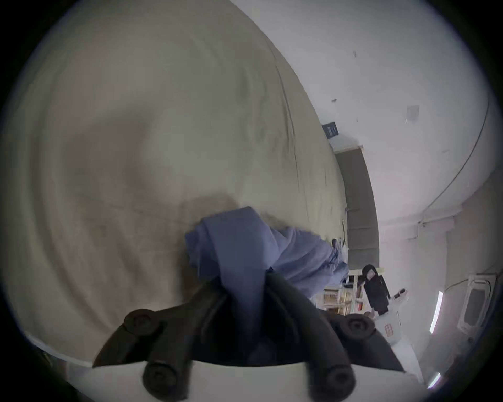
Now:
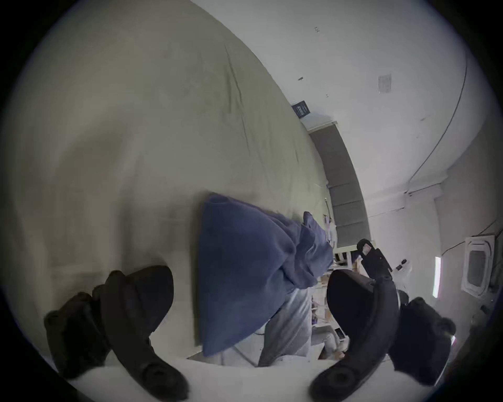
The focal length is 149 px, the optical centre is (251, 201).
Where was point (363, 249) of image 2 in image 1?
[367, 274]
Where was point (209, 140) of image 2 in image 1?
[277, 179]
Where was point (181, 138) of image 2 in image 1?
[263, 179]
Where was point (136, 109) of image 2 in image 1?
[234, 150]
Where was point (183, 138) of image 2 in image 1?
[264, 179]
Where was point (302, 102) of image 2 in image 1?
[333, 123]
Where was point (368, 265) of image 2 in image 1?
[370, 290]
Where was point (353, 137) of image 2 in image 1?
[376, 162]
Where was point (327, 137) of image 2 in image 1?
[352, 160]
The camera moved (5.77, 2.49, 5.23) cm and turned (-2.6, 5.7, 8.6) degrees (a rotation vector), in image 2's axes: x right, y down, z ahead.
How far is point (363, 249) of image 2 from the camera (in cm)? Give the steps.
Match in image 1: (367, 274)
Lens distortion: too large to triangulate
Depth ~ 25.5 cm
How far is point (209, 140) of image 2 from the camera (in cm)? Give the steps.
Match in image 1: (277, 179)
Lens distortion: too large to triangulate
Depth ~ 15.5 cm
